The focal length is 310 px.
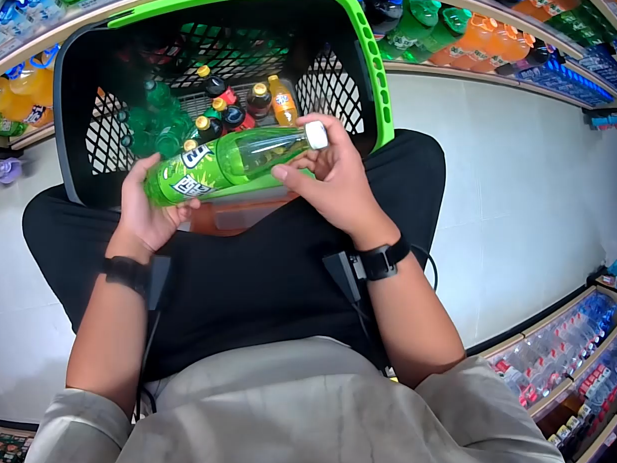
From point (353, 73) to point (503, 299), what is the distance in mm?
1301

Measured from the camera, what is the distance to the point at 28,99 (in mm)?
482

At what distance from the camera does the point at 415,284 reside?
0.34 meters

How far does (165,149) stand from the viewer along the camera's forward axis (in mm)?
696

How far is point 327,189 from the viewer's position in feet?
1.05

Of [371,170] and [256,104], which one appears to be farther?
[256,104]

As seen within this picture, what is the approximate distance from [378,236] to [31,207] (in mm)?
534

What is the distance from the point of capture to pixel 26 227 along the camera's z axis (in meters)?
0.35

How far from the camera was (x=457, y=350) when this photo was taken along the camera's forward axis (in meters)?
0.33

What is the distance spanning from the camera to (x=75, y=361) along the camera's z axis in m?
0.26

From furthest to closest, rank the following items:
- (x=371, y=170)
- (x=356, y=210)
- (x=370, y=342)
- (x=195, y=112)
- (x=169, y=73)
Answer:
(x=195, y=112) → (x=169, y=73) → (x=371, y=170) → (x=370, y=342) → (x=356, y=210)

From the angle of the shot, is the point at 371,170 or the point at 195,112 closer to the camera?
the point at 371,170

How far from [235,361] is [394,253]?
0.688ft

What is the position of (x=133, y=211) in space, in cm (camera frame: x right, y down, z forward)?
(-21.7, -2.9, 33.9)

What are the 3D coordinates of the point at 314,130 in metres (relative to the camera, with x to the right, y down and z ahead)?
(0.009, -0.104, 0.305)

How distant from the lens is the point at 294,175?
316 mm

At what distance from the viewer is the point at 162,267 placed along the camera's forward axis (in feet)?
1.10

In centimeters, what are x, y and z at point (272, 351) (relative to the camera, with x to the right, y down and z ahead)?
(-3.8, 13.3, 32.2)

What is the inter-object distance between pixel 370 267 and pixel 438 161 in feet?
0.91

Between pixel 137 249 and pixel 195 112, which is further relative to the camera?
pixel 195 112

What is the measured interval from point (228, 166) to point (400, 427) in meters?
0.31

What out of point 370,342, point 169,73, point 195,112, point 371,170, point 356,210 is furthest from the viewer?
point 195,112

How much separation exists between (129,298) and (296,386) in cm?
21.7
